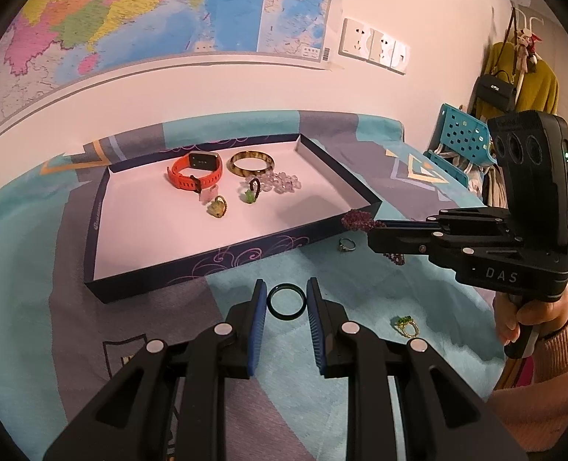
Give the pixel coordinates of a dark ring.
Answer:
[287,302]

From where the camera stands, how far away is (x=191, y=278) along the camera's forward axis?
6.86 inches

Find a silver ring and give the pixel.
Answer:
(346, 245)

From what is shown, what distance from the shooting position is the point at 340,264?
0.210 metres

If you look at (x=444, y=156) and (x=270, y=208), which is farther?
(x=444, y=156)

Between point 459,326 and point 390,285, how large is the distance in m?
0.095

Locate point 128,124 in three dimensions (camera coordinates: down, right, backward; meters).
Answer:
(-0.168, -0.250, -0.271)

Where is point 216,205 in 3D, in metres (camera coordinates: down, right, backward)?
(-0.026, -0.070, -0.226)

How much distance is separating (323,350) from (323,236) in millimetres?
158

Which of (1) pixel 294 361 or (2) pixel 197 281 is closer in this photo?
(1) pixel 294 361

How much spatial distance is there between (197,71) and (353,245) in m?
0.343

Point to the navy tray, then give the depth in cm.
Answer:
[220,254], 16.9 cm

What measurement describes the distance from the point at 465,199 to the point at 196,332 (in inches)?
19.85

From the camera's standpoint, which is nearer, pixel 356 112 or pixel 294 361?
pixel 294 361

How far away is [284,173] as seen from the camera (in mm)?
288

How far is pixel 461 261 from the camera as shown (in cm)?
9.5

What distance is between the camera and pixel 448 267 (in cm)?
10.8

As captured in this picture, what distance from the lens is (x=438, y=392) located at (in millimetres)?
46

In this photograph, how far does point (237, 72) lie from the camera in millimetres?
308

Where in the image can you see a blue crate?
(459, 139)

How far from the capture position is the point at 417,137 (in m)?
0.682
